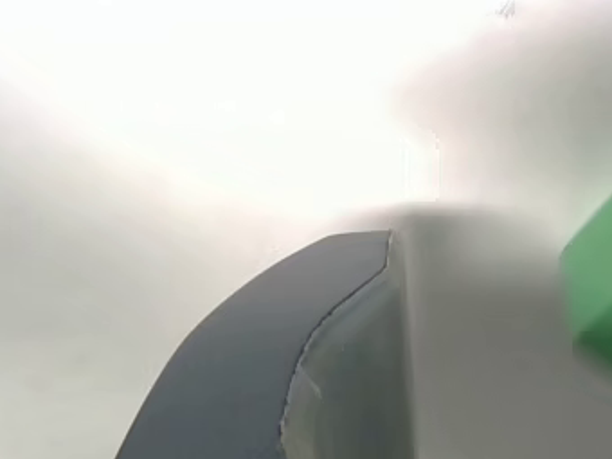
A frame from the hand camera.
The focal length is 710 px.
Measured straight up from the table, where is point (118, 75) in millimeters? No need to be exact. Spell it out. Zero millimetres.
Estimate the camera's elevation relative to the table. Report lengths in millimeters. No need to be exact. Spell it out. One hundred fifty-five millimetres.
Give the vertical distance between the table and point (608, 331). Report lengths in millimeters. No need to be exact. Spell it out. Thirty-seven millimetres.
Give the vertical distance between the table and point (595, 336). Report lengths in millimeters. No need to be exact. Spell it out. Thirty-seven millimetres.
